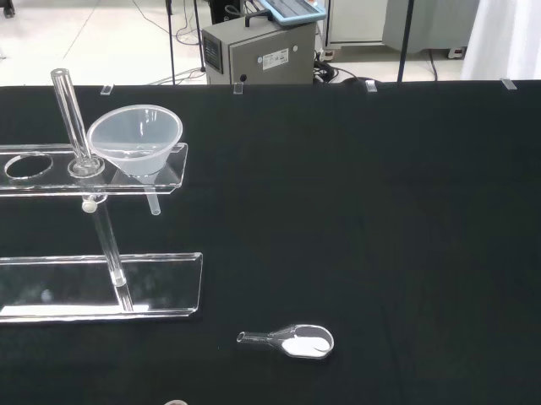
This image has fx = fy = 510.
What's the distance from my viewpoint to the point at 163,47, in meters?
It's about 2.71 meters away.

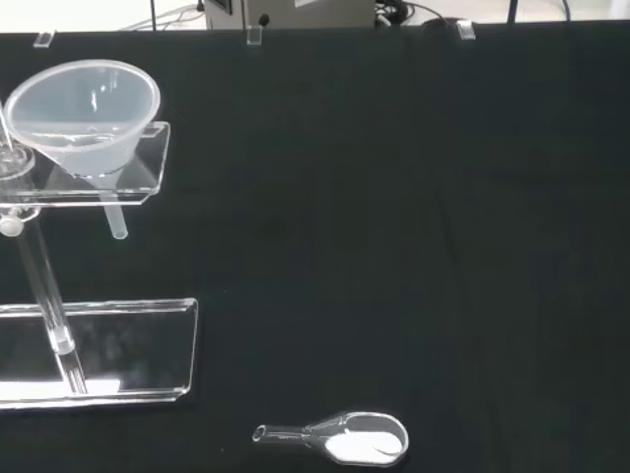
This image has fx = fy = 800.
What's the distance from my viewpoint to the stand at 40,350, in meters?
It's about 0.63 meters away.

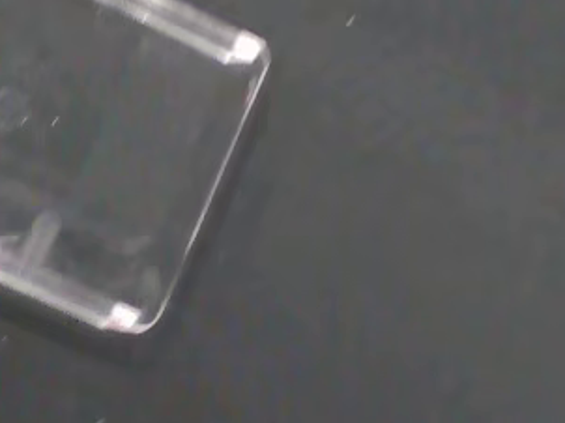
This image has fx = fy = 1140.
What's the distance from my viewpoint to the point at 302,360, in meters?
It's about 0.33 meters away.

